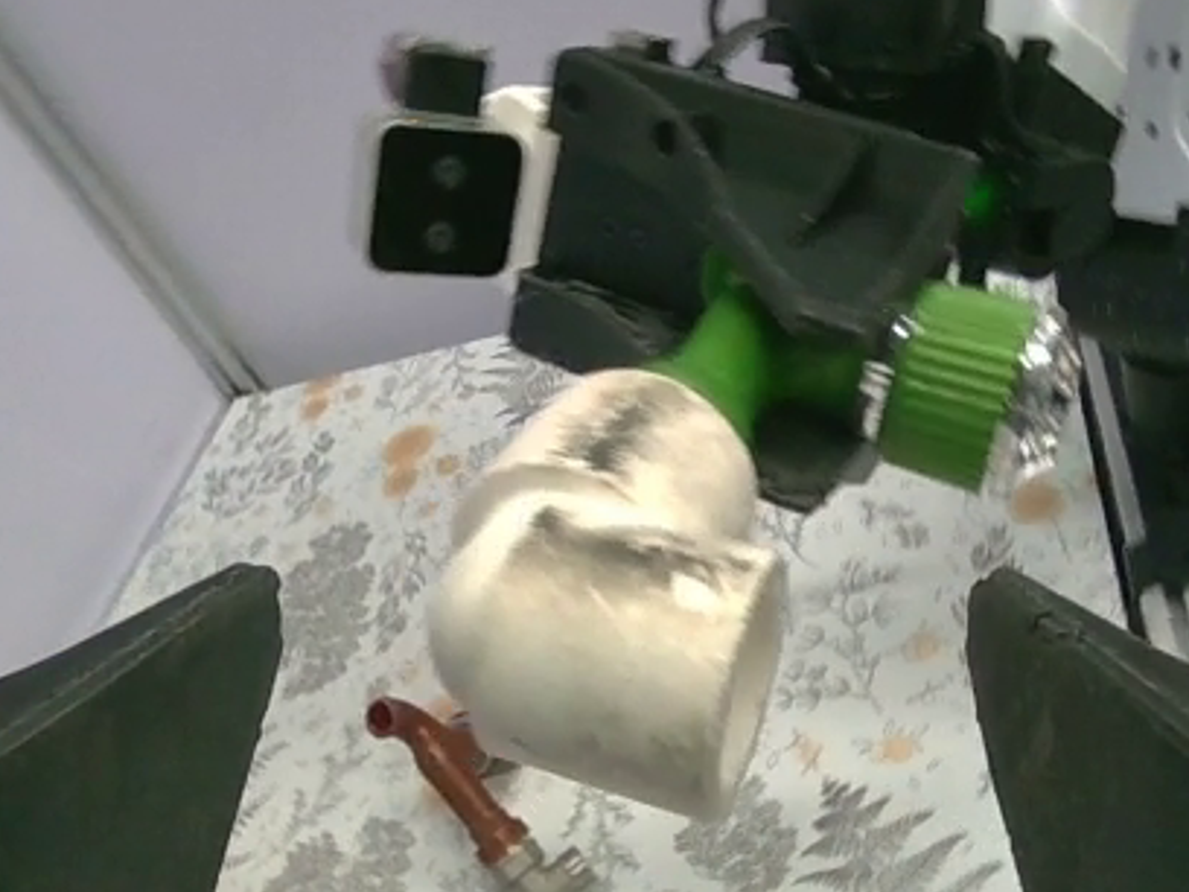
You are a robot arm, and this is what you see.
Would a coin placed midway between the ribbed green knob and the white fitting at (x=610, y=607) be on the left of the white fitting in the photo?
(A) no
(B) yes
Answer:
A
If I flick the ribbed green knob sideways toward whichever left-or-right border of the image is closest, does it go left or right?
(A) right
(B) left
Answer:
A
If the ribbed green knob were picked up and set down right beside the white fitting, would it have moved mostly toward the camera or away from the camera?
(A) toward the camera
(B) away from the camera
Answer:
A
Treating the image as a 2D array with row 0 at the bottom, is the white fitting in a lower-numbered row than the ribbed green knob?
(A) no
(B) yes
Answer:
B
